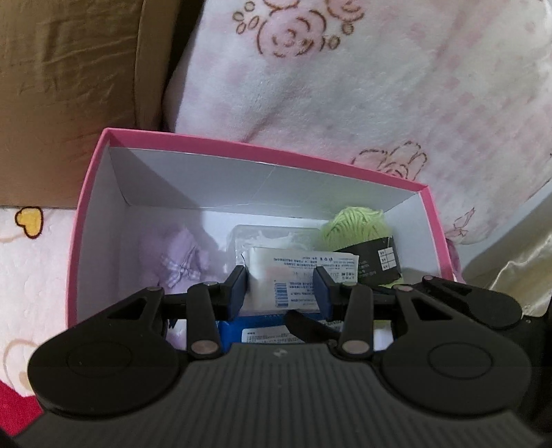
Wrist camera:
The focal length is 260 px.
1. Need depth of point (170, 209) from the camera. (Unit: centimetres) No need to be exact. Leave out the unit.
22
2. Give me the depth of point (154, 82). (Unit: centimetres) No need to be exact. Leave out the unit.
14
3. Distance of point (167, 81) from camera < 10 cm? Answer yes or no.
No
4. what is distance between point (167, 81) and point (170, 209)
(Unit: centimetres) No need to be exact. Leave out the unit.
11
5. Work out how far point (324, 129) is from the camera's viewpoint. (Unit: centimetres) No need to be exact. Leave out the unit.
18
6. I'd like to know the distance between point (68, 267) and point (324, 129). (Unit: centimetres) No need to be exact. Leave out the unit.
18
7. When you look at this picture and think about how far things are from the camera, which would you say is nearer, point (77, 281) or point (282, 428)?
point (282, 428)
